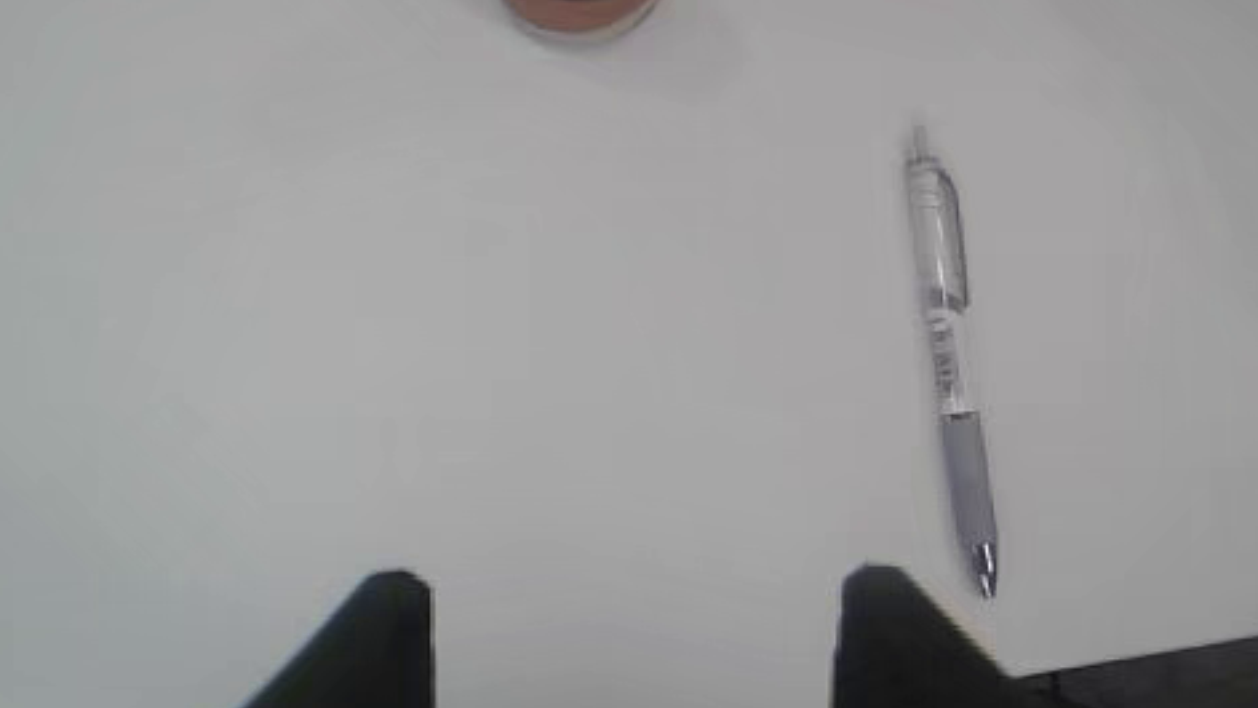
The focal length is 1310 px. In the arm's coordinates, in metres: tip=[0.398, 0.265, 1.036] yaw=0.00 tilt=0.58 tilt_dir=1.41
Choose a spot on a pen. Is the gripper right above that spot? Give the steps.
Pen: at (936, 207)
Spot straight below the gripper: (523, 612)
Offset right in the image ~ 0.128 m
Offset up in the image ~ 0.128 m
Image right, in the arm's axes = (cos(yaw), sin(yaw)) = (cos(0.00), sin(0.00)) = (1.000, 0.000)
Image up, in the arm's axes = (-sin(yaw), cos(yaw)) = (0.000, 1.000)
Move = offset right * image right + offset up * image up = 0.128 * (1.000, 0.000) + 0.128 * (0.000, 1.000) = (0.128, 0.128) m
New position = tip + move = (0.398, 0.265) + (0.128, 0.128) = (0.526, 0.393) m
Distance to move = sqrt(0.128**2 + 0.128**2) = 0.181 m
Lined up (within 0.02 m)? 0.181 >= 0.02, so no
